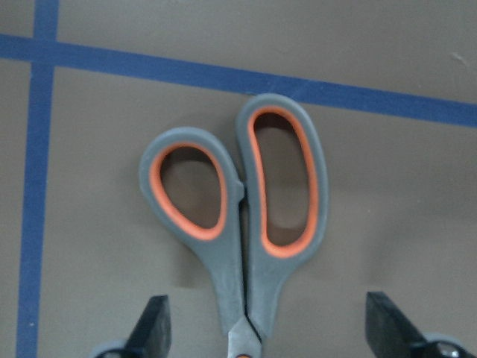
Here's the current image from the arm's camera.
Distance from the fingertips to the scissors at (247, 313): 1.0 cm.
